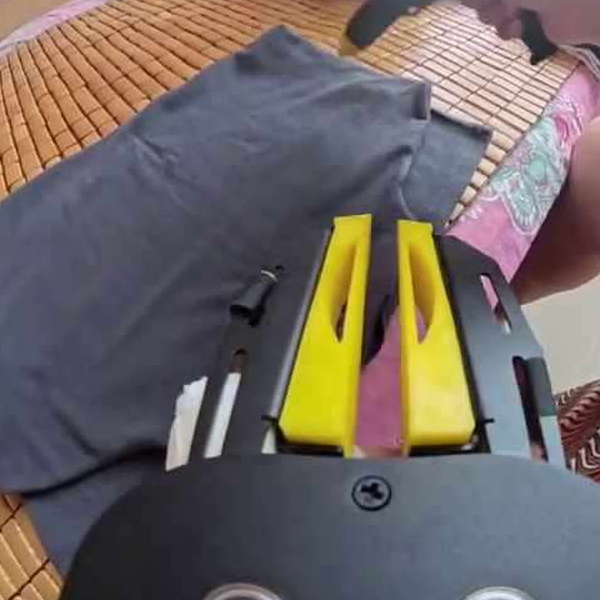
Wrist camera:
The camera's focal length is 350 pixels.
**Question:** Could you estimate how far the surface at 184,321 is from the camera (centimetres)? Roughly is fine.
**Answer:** Around 26 cm

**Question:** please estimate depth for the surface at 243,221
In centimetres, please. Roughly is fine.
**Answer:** Around 29 cm

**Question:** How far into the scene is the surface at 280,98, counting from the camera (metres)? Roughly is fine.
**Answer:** Around 0.36 m

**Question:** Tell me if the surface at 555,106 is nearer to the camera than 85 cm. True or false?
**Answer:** True

